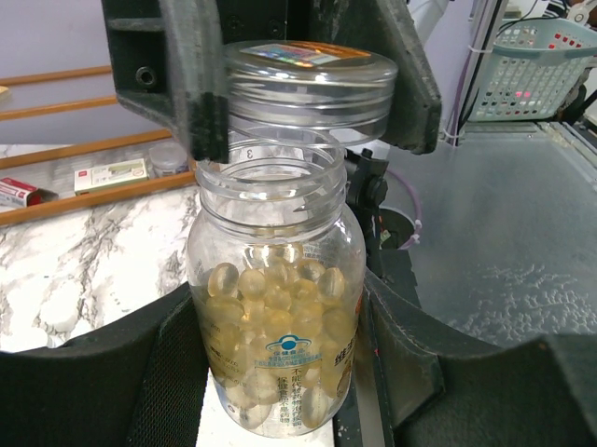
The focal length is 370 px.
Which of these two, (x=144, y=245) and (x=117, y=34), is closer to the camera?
(x=117, y=34)

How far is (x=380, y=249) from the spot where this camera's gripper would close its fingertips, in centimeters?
41.1

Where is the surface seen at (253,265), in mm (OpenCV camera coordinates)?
(-12, 9, 90)

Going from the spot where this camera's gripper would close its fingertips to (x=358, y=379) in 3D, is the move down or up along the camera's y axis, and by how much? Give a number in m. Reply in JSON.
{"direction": "down", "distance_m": 0.030}

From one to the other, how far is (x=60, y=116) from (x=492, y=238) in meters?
0.821

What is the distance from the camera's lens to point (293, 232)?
3.48 inches

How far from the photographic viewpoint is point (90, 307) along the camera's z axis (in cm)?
45.6

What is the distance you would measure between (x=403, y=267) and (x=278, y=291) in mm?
446

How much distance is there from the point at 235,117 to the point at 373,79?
2.9 centimetres

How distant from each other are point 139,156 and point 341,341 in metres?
0.679

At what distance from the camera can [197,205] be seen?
60.4cm

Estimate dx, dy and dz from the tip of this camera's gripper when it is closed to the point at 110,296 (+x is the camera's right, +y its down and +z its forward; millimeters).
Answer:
(-240, 70, 320)

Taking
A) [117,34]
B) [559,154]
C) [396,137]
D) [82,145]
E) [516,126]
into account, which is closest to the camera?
[396,137]

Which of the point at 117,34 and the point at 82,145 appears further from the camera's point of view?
the point at 82,145

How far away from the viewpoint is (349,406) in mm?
378

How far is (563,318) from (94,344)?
1.784 feet

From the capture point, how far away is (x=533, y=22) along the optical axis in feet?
2.723

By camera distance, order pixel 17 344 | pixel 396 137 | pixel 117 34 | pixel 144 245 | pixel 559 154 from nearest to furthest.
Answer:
pixel 396 137 < pixel 117 34 < pixel 17 344 < pixel 144 245 < pixel 559 154

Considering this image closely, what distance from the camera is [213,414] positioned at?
36.8cm

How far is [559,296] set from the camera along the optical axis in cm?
48.1

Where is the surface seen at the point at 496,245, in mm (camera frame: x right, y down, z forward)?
(294, 26, 548)

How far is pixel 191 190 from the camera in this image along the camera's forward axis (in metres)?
0.631

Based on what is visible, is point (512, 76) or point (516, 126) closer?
point (512, 76)

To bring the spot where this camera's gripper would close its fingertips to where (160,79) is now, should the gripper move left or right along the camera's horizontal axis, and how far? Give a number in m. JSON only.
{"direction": "left", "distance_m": 0.039}

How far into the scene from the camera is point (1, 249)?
524 millimetres

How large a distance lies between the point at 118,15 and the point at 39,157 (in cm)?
70.0

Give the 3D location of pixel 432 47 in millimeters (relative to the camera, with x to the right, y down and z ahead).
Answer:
(241, -334, 671)
